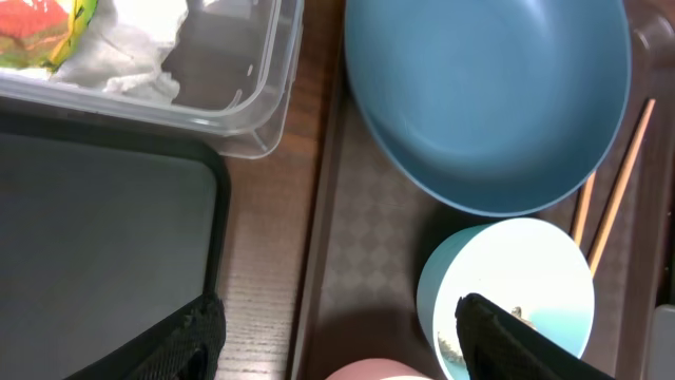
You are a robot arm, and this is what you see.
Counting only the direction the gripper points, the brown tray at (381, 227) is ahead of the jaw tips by 132mm.
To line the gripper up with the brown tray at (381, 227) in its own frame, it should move 29mm to the right and 55mm down.
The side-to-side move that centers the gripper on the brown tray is 29mm to the right.
